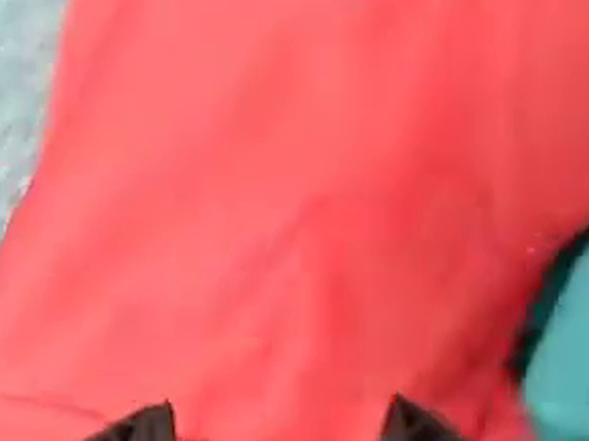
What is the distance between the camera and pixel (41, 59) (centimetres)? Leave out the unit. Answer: 23.6
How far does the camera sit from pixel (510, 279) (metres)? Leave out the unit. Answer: 0.180
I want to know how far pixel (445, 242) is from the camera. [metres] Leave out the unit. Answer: 0.175
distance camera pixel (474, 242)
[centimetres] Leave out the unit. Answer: 17.7
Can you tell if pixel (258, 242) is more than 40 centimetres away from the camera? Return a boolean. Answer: False
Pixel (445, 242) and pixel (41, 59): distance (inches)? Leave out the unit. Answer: 4.8
